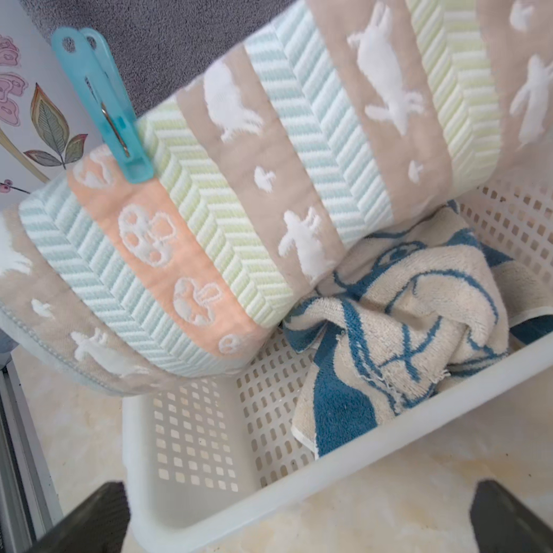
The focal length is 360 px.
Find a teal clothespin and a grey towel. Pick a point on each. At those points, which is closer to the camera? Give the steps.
Teal clothespin: pixel (89, 64), depth: about 14.1 cm
Grey towel: pixel (167, 38), depth: about 43.3 cm
Comparison: 14.1 < 43.3
Closer to the camera: teal clothespin
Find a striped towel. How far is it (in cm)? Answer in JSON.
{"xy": [407, 319], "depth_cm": 21.9}
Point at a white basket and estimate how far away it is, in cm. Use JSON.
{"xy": [212, 449], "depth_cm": 28.5}
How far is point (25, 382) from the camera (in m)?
0.490
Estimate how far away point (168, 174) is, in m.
0.160
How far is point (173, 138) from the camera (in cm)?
15.5
